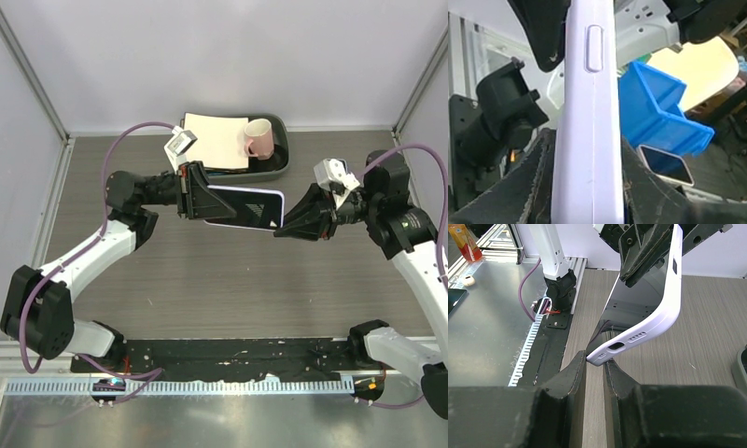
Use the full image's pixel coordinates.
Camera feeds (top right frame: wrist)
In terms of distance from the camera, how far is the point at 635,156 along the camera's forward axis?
11.6 cm

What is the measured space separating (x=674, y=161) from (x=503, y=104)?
536 millimetres

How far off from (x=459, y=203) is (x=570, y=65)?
0.130 feet

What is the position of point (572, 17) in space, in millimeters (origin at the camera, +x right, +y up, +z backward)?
(-6, 25, -117)

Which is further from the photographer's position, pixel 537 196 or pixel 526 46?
pixel 526 46

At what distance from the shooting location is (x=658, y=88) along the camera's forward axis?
40.54 inches

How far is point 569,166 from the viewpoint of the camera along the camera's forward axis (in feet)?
0.283

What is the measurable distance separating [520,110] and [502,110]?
0.89 inches

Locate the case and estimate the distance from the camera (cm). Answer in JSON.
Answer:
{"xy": [591, 81], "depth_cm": 10.1}

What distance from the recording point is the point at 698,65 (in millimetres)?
2196

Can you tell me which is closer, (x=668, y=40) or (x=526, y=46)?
(x=668, y=40)

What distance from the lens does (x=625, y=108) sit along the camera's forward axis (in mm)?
926

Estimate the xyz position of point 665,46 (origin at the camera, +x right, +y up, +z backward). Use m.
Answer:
(0.083, 0.081, -0.547)

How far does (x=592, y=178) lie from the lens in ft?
0.279

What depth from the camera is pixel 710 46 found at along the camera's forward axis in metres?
2.226

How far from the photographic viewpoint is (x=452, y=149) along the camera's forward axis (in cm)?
60.3

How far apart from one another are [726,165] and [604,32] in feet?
11.752

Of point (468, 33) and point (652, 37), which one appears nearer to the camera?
point (652, 37)
